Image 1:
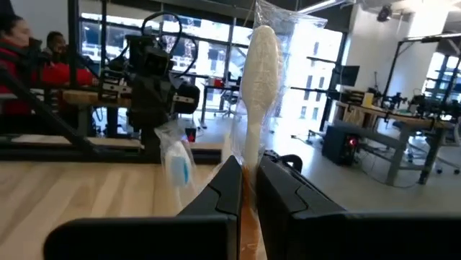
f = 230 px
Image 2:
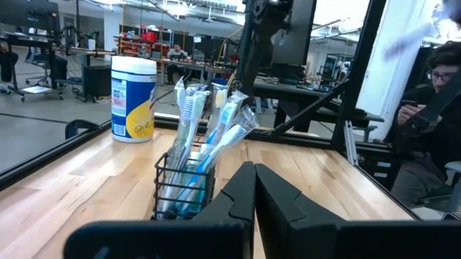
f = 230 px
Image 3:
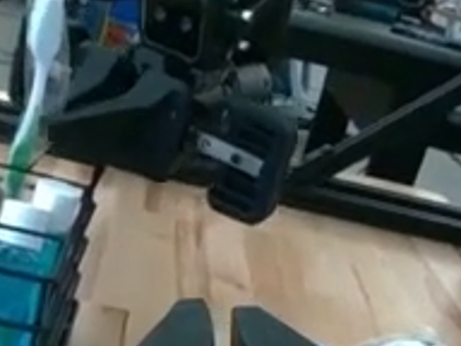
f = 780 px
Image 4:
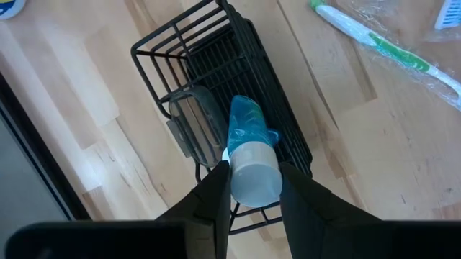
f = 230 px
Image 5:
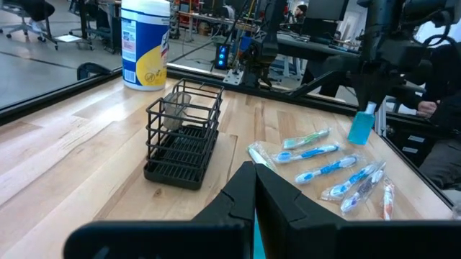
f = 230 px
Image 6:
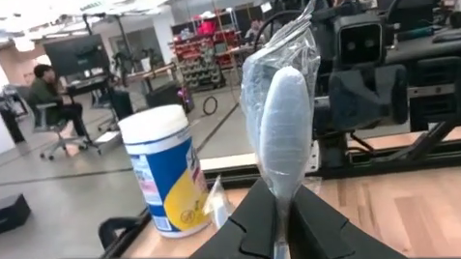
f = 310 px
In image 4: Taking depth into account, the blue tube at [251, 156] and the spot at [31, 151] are 0.4 m apart.
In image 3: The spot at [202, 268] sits 0.6 m from the camera.
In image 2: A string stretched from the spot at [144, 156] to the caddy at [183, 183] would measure 0.3 m.
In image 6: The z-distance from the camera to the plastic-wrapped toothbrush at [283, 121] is 0.1 m.
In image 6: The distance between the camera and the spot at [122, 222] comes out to 0.7 m.
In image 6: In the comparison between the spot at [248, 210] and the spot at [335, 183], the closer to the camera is the spot at [248, 210].
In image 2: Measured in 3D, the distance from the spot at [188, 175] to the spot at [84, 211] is 0.2 m.
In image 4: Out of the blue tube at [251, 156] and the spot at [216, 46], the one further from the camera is the spot at [216, 46].
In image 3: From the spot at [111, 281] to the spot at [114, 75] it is 0.2 m.
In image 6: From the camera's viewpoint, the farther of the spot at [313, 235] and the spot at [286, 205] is the spot at [286, 205].
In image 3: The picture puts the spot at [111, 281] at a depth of 0.5 m.
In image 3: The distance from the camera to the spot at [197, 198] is 0.7 m.
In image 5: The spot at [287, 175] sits 0.4 m from the camera.
